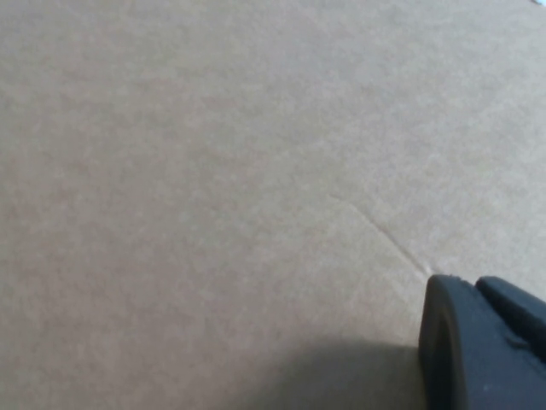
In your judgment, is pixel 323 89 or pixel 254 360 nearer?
pixel 254 360

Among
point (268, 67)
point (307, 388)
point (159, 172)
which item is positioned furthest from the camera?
point (268, 67)

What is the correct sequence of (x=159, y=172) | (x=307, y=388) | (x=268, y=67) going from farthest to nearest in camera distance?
(x=268, y=67), (x=159, y=172), (x=307, y=388)

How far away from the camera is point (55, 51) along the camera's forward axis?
165mm

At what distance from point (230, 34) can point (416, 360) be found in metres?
0.125

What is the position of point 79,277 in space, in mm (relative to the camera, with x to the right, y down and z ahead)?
(-45, 15, 120)

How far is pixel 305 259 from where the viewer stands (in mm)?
132

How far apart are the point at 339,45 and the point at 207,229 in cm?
9.4

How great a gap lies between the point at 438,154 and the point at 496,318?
7.6 centimetres

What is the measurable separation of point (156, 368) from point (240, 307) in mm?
23

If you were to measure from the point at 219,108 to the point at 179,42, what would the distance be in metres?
0.034

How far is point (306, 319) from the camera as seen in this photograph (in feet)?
0.399

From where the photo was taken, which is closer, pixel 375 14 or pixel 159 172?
pixel 159 172

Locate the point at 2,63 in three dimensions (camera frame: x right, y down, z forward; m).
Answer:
(-0.083, -0.044, 0.159)

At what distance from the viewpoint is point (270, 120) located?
0.525 ft

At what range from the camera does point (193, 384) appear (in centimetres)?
10.9

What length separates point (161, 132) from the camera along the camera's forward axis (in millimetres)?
150

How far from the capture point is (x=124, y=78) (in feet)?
0.530

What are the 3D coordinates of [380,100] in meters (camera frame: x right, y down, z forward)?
(0.035, -0.037, 0.174)

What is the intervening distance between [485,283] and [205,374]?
0.062 meters

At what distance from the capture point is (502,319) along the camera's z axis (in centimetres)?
9.8

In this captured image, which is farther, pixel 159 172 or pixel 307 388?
pixel 159 172

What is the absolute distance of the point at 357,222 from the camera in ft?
0.463
